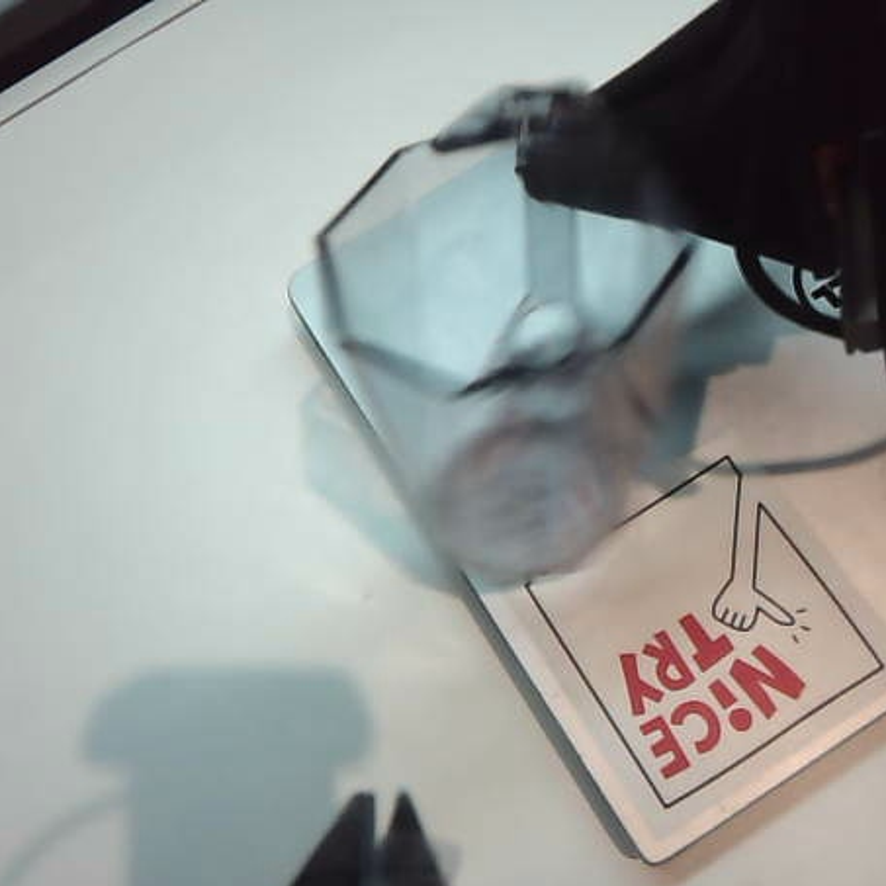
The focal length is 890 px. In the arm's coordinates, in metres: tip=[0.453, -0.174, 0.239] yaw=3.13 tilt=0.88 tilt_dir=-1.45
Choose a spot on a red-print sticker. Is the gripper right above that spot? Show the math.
Red-print sticker: at (716, 665)
Where the gripper would land: (530, 817)
Offset right in the image ≈ 0.057 m
Offset up in the image ≈ 0.044 m
Image right, in the arm's axes = (cos(yaw), sin(yaw)) = (cos(3.13), sin(3.13)) = (-1.000, 0.012)
Image up, in the arm's axes = (-sin(yaw), cos(yaw)) = (-0.012, -1.000)
Move = offset right · image right + offset up · image up = 0.057 · (-1.000, 0.012) + 0.044 · (-0.012, -1.000) = (-0.058, -0.043) m
New position = tip + move = (0.453, -0.174) + (-0.058, -0.043) = (0.395, -0.217) m
Length of the move = √((-0.058)² + (-0.043)²) = 0.072 m
Lined up (within 0.02 m)? 0.072 ≥ 0.02, so no
